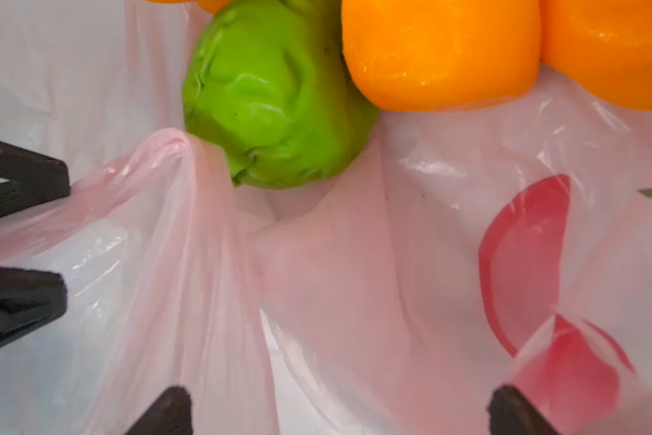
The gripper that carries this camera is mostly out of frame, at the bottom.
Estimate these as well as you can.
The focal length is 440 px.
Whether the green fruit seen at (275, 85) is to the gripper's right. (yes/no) No
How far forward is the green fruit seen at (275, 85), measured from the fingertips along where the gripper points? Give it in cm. 7 cm
